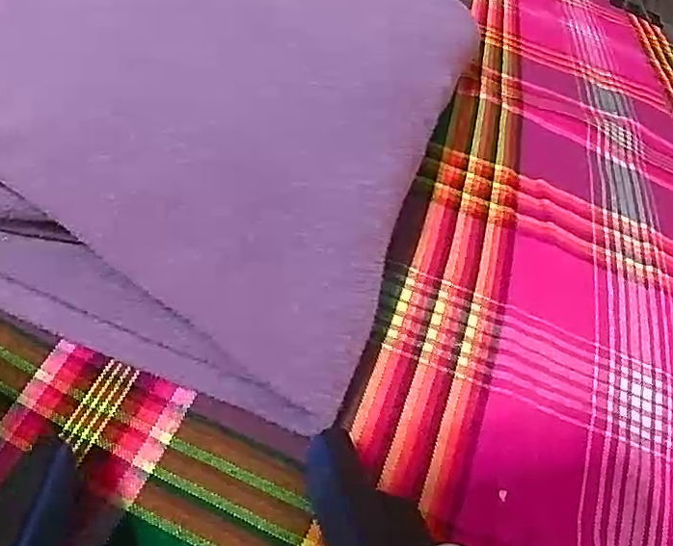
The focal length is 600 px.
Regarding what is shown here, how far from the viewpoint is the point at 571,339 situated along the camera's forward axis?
0.188 metres

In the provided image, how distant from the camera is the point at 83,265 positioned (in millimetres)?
159

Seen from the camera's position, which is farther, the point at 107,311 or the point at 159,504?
the point at 107,311

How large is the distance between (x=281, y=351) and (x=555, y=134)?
0.637 feet

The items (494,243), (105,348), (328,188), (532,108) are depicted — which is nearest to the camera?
(105,348)

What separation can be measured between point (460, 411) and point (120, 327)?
9.8 cm

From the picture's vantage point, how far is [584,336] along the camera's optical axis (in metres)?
0.190

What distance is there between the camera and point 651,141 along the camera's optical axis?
29.1 cm

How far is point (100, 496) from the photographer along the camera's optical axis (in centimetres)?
12.4

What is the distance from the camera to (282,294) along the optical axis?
157 millimetres

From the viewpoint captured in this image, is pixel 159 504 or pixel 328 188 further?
pixel 328 188

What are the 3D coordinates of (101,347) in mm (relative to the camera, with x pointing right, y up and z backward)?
(-62, -20, -149)

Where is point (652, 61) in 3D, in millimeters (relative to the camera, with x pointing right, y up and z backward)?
(245, 155, -378)

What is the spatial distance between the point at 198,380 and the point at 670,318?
0.176m

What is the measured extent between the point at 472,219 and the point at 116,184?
0.419ft

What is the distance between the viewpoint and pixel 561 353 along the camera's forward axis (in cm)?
18.3

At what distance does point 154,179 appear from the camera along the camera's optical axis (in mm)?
164
